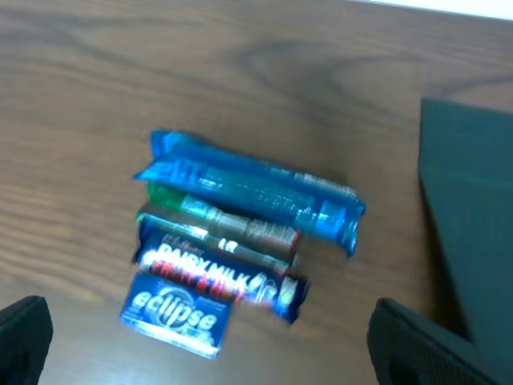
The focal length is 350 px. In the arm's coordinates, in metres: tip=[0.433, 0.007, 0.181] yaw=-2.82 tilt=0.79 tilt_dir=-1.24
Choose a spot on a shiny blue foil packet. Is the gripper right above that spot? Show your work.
Shiny blue foil packet: pixel (172, 313)
Going straight down, the gripper lands at: (205, 313)
Error right in the picture: about -0.023 m
Error up in the picture: about -0.001 m
Picture right, in the arm's axes = (cos(yaw), sin(yaw)) = (cos(-2.82), sin(-2.82)) = (-0.949, -0.316)
Picture up, in the arm's axes = (-sin(yaw), cos(yaw)) = (0.316, -0.949)
Move = error right * picture right + error up * picture up = -0.023 * (-0.949, -0.316) + (-0.001) * (0.316, -0.949) = (0.022, 0.008) m
Target = tip + move = (0.433, 0.007) + (0.022, 0.008) = (0.455, 0.015) m
Distance to move = sqrt(0.022^2 + 0.008^2) = 0.023 m
Lined up (within 0.02 m)? 0.023 >= 0.02, so no
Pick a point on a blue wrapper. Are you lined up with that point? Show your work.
Blue wrapper: pixel (174, 256)
Going straight down, the gripper lands at: (205, 313)
Error right in the picture: about -0.024 m
Error up in the picture: about 0.043 m
Picture right, in the arm's axes = (cos(yaw), sin(yaw)) = (cos(-2.82), sin(-2.82)) = (-0.949, -0.316)
Picture up, in the arm's axes = (-sin(yaw), cos(yaw)) = (0.316, -0.949)
Move = error right * picture right + error up * picture up = -0.024 * (-0.949, -0.316) + 0.043 * (0.316, -0.949) = (0.036, -0.033) m
Target = tip + move = (0.433, 0.007) + (0.036, -0.033) = (0.469, -0.026) m
Distance to move = sqrt(0.036^2 + (-0.033)^2) = 0.049 m
Lined up (within 0.02 m)? 0.049 >= 0.02, so no
